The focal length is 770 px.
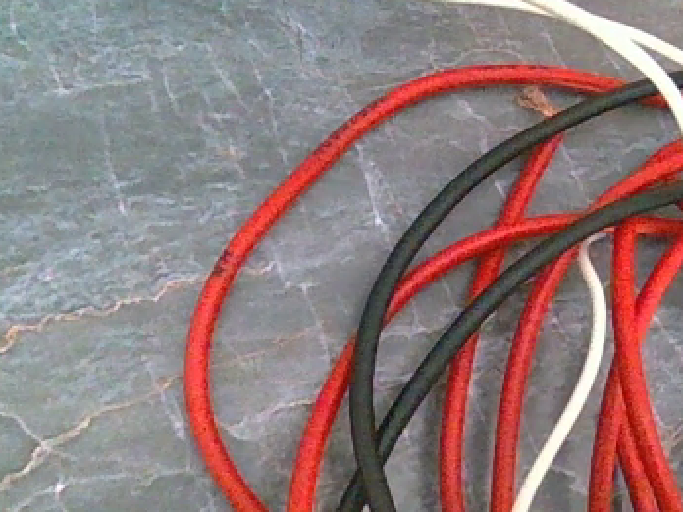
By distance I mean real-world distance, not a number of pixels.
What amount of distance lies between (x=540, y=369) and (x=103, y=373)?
0.211 ft

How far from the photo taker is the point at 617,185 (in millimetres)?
124

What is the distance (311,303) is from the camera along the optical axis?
0.116 meters

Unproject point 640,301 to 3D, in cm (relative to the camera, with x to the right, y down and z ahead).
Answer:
(4.6, 0.7, 11.5)

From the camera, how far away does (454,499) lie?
104mm

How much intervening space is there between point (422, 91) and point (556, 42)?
30 millimetres

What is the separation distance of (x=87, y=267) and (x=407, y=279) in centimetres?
4.5

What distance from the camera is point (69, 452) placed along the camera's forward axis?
4.08 inches

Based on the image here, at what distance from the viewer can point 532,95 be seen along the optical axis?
13.4cm

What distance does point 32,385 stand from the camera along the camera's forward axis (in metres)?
0.106

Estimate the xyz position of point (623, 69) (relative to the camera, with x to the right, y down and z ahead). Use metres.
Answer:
(0.052, -0.034, 0.140)

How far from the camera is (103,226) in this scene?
114 mm

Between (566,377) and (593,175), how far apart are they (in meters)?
0.036

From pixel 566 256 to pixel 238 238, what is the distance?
0.050 meters

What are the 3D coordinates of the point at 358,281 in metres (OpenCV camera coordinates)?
(0.003, 0.004, 0.118)

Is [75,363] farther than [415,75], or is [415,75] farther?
[415,75]

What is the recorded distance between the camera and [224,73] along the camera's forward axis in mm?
125

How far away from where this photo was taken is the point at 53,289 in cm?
11.0

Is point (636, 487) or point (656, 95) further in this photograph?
point (656, 95)

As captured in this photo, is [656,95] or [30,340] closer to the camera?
[30,340]
